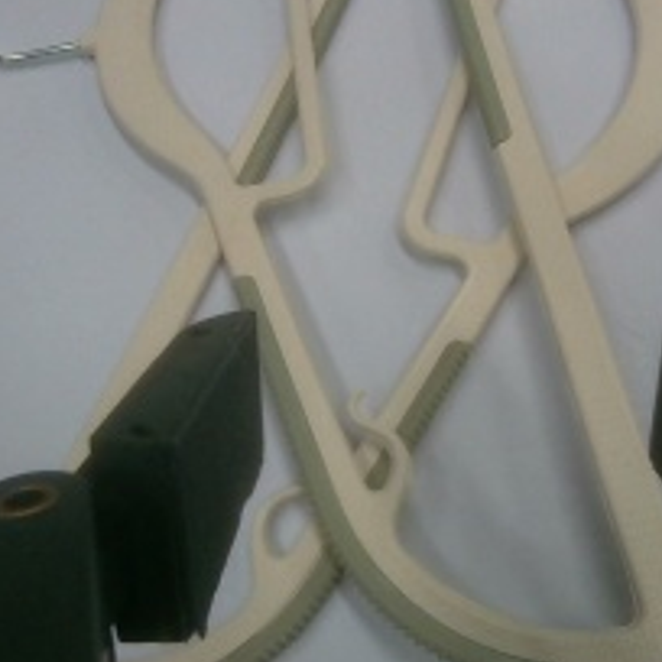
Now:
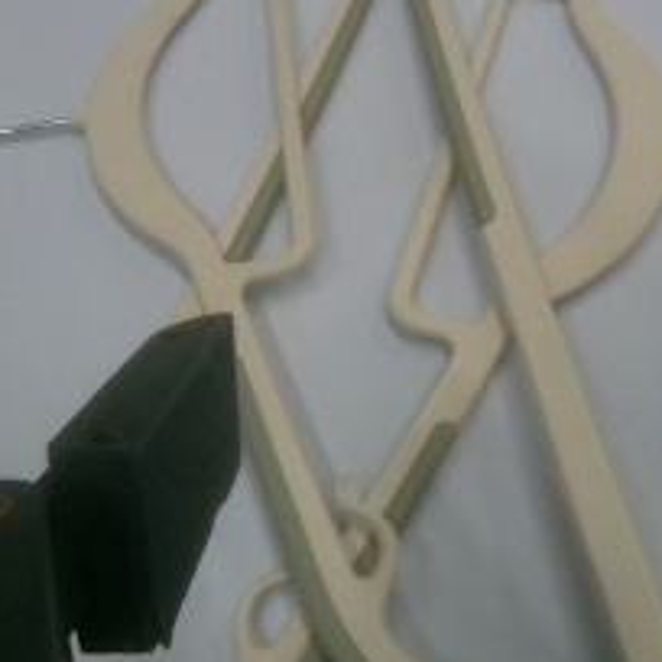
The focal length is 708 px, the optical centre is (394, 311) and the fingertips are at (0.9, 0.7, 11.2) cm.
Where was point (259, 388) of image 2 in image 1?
[272, 309]
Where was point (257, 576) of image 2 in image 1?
[272, 490]
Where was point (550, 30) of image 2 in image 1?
out of view
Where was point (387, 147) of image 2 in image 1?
[401, 67]
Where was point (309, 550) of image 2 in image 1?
[323, 466]
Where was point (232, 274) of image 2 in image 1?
[244, 197]
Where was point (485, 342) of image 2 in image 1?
[498, 263]
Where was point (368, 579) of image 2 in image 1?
[380, 492]
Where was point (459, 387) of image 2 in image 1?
[472, 307]
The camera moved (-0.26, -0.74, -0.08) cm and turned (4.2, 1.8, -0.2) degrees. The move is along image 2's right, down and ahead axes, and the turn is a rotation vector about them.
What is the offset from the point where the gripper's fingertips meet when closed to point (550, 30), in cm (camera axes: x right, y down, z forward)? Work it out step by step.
Same point in image 1: out of view, so can't triangulate
Depth by eye ≈ 24.9 cm
Right of the camera = (x − centre x) × depth / focal length = (550 − 394) × 24.9 / 708 = 5.5 cm
Down from the camera = (y − centre y) × depth / focal length = (30 − 311) × 24.9 / 708 = -9.9 cm
From the fingertips = (right, down, depth) − fingertips = (5.5, -9.9, 24.9) − (0.9, 0.7, 11.2) = (4.6, -10.6, 13.7) cm
If I closed now, would that point be between the fingertips? no
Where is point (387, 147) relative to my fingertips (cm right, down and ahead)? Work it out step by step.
Same point in image 1: (401, 67)
Lens distortion: small, but there's too little parallax to triangulate reliably
Depth by eye ≈ 22.6 cm
Right of the camera = (x − centre x) × depth / focal length = (387 − 394) × 22.6 / 708 = -0.2 cm
Down from the camera = (y − centre y) × depth / focal length = (147 − 311) × 22.6 / 708 = -5.2 cm
From the fingertips = (right, down, depth) − fingertips = (-0.2, -5.2, 22.6) − (0.9, 0.7, 11.2) = (-1.1, -5.9, 11.4) cm
If I closed now, would that point be between the fingertips? no
